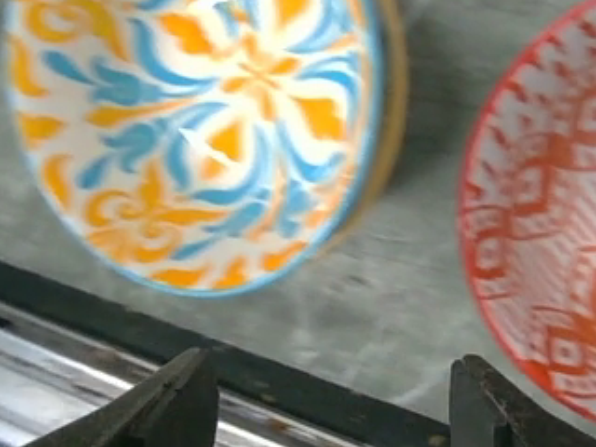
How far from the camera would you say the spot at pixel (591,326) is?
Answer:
207 mm.
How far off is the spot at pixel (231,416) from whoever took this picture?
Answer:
307 mm.
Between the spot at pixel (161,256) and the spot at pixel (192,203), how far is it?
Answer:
27 mm.
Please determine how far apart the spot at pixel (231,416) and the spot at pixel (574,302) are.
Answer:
156 mm.
